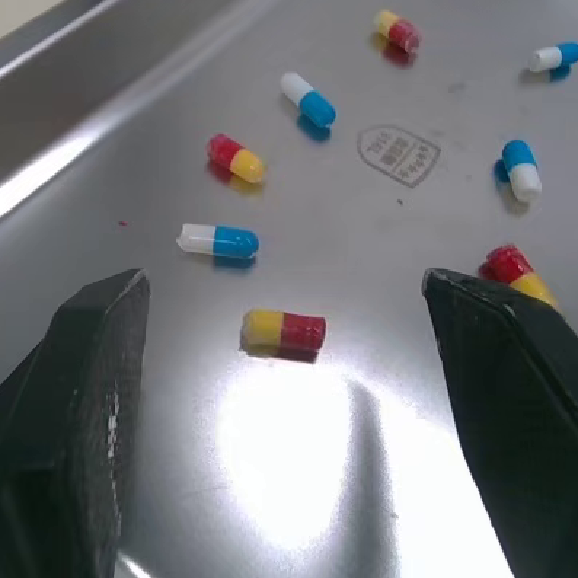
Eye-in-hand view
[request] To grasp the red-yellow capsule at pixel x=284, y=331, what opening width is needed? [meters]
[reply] 0.011
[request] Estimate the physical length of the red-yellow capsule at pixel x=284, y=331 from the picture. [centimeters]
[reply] 1.9
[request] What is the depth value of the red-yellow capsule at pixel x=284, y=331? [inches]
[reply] 5.0
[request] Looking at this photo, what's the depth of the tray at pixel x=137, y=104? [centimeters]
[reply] 17.3
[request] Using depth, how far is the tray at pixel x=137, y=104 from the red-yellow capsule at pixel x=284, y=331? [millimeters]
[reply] 87
